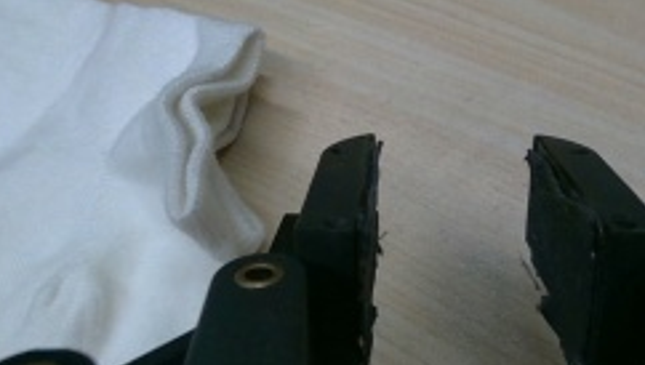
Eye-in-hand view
Prompt: For this image, determine the depth of point <441, 73>.
Response: 14.8 cm

Prompt: hey which is further back, point <35, 67> or point <507, 139>
Response: point <35, 67>

Prompt: i need the depth for point <153, 153>
Response: 14.1 cm

Prompt: Tell me the distance from the viewpoint to point <219, 118>.
Response: 14.6 cm

Prompt: Would point <579, 342> be more than 3.3 cm from the camera in this shot? Answer yes or no.
Response: yes

Prompt: Quick one: depth of point <233, 65>?
Response: 14.6 cm

Prompt: Please estimate how far point <153, 153> lies from point <441, 73>.
Response: 7.3 cm

